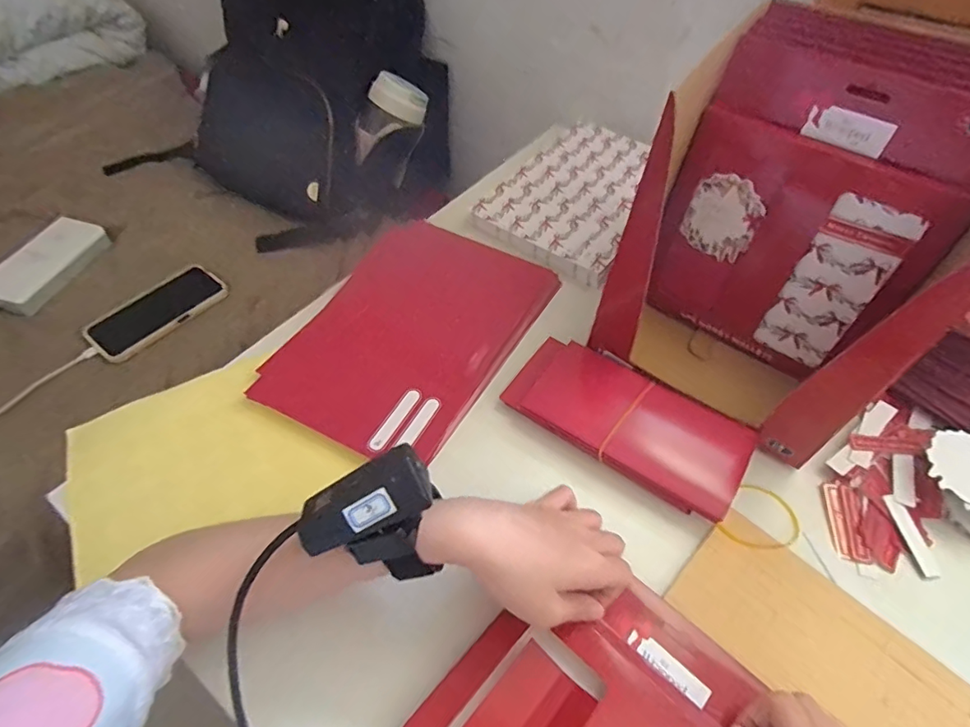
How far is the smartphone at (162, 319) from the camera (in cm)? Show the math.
Edge pixels: (94, 348), (217, 277)
True span parallel to the image plane ≈ 18.9 cm
Apparent span = √((217 − 94)² + (348 − 277)²) = 142 px
Focal length ≈ 520 px
Depth = focal length × true span / apparent span = 520 × 18.9 / 142 = 69.2 cm
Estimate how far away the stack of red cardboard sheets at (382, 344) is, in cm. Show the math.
Edge pixels: (479, 242), (332, 440)
True span parallel to the image plane ≈ 23.6 cm
Apparent span = √((479 − 332)² + (440 − 242)²) = 247 px
Depth = focal length × true span / apparent span = 520 × 23.6 / 247 = 49.7 cm
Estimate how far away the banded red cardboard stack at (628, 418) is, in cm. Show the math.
Edge pixels: (520, 371), (742, 483)
True span parallel to the image plane ≈ 20.8 cm
Apparent span = √((742 − 520)² + (483 − 371)²) = 249 px
Depth = focal length × true span / apparent span = 520 × 20.8 / 249 = 43.4 cm
